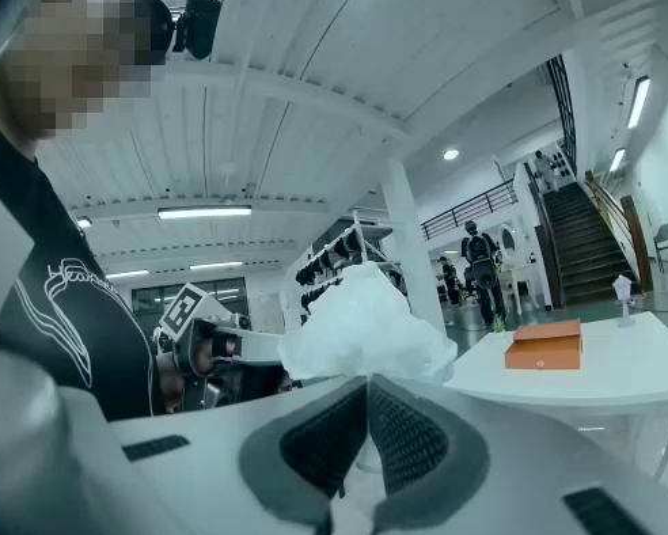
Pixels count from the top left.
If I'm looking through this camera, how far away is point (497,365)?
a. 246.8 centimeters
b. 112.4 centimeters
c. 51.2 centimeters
c
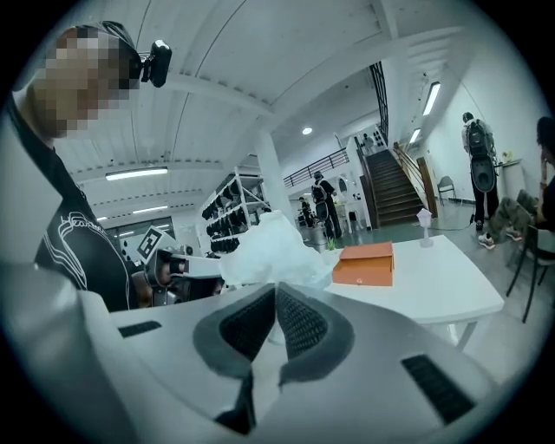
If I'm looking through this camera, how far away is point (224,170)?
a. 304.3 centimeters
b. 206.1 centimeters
a
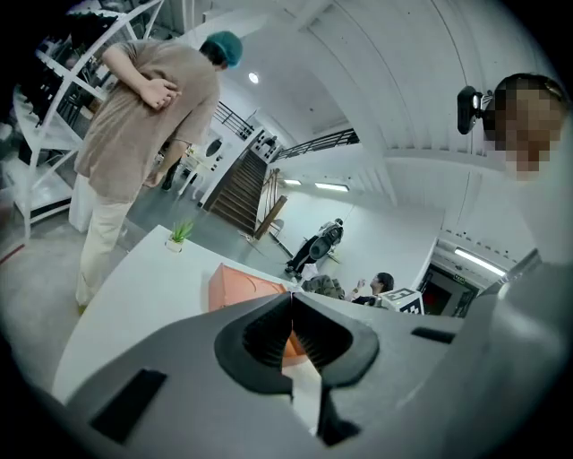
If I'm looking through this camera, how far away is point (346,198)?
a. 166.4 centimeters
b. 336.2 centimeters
b
